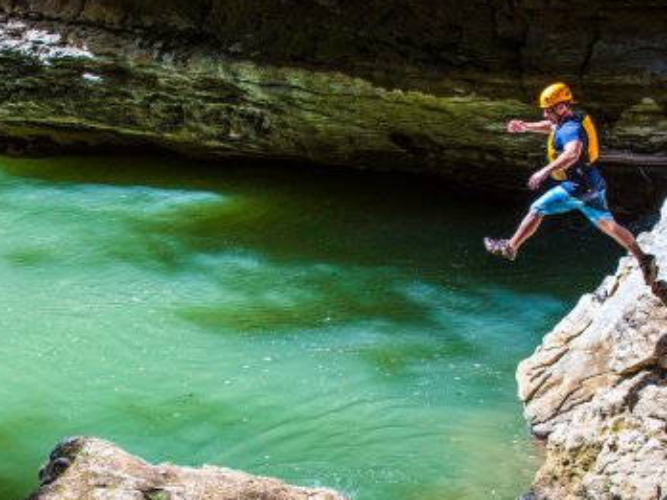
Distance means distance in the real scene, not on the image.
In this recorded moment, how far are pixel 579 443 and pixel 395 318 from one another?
2.97 meters

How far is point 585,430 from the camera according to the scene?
6.13 metres

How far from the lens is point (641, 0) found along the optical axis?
32.4ft

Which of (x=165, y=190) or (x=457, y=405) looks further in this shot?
(x=165, y=190)

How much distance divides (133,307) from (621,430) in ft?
14.9

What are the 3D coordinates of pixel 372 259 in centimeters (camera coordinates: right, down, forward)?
(36, 10, 1048)

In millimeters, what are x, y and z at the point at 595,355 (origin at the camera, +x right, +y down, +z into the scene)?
(1512, 626, 6549)

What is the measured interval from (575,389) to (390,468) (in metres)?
1.17

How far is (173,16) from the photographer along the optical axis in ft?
40.8

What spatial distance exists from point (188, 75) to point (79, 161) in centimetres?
283

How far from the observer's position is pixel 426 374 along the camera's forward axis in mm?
7810

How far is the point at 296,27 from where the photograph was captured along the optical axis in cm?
1159

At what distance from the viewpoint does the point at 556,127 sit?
6.39 metres

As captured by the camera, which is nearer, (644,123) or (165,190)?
(644,123)

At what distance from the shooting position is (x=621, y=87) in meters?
10.2

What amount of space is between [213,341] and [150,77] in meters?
5.12

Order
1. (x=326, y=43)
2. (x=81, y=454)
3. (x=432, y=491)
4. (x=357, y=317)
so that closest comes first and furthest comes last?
(x=81, y=454)
(x=432, y=491)
(x=357, y=317)
(x=326, y=43)

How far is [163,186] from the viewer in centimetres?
1307

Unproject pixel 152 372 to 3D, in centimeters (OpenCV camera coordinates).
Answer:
(-133, 90, 787)

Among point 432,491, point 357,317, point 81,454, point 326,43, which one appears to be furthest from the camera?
point 326,43

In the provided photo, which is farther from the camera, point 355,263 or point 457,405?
point 355,263

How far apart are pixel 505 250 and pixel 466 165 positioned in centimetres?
540

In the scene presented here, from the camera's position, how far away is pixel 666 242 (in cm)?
676
